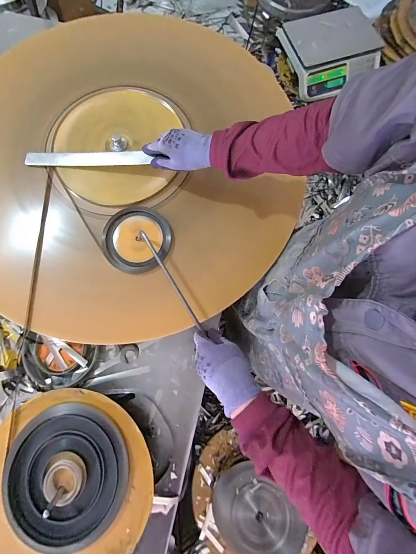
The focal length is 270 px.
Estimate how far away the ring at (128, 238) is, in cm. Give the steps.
Endpoints: (101, 240), (173, 240)
Actual size ~ 14.6 cm
Apparent size = 173 - 101 = 72 px
Depth = focal length * actual size / apparent size = 270 * 14.6 / 72 = 54.8 cm
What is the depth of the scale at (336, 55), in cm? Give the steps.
Endpoints: (289, 68), (379, 35)
Actual size ~ 37.5 cm
Apparent size = sqrt((379 - 289)**2 + (68 - 35)**2) = 96 px
Depth = focal length * actual size / apparent size = 270 * 37.5 / 96 = 105.5 cm
